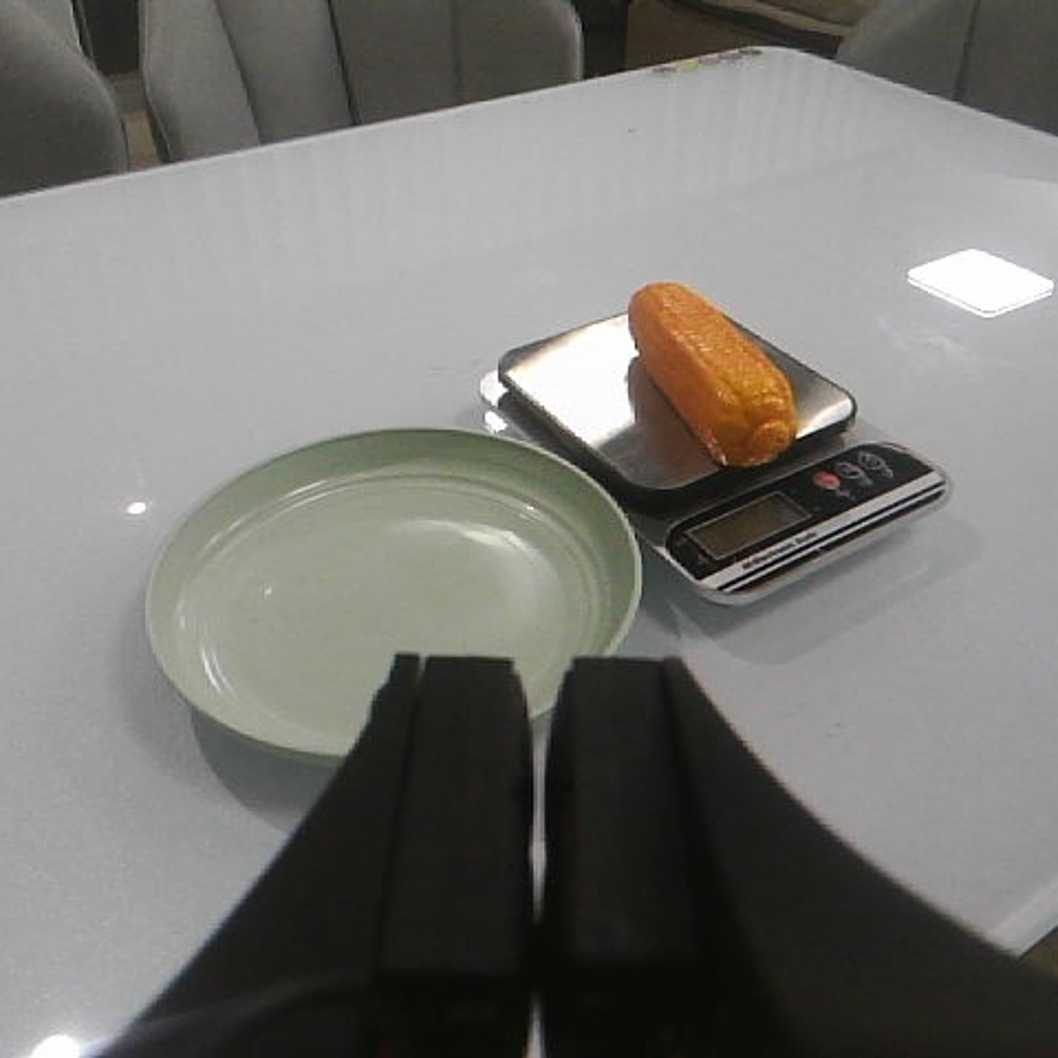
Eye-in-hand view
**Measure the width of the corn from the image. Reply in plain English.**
The true width of the corn is 4.3 cm.

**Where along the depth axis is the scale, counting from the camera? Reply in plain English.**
Measured from the camera, the scale is 46.5 cm away.

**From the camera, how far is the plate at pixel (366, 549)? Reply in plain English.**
Looking through the camera, the plate at pixel (366, 549) is about 47.8 cm away.

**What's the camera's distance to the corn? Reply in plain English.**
The distance from the camera to the corn is 45.7 cm.

